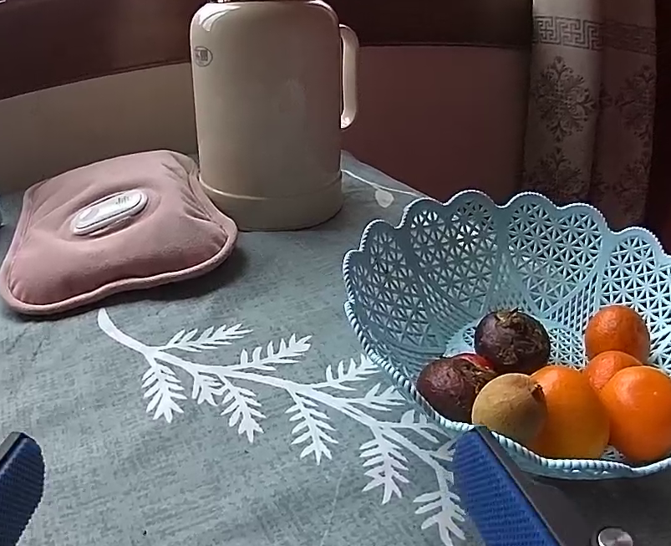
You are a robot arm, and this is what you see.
Which is more close to camera, the surface at column 69, row 427 or the surface at column 561, row 135?
Answer: surface at column 69, row 427
Of the surface at column 617, row 344 and the surface at column 338, row 89, which is a longer way from the camera?
Answer: surface at column 338, row 89
quick check: the surface at column 338, row 395 or the surface at column 556, row 277 closer to cam?
Answer: surface at column 338, row 395
Give me the depth of the surface at column 513, row 23. [metres]
Answer: 0.817
Please determine how far apart the surface at column 561, row 135 and the surface at column 69, row 427 are. [metres]
Answer: 0.881
